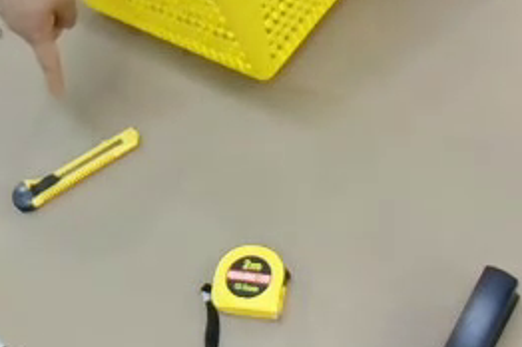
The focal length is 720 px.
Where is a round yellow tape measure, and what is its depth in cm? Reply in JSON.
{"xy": [252, 276], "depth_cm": 58.3}
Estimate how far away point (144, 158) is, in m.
0.718
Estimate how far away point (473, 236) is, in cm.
56.4
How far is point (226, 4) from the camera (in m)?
0.600
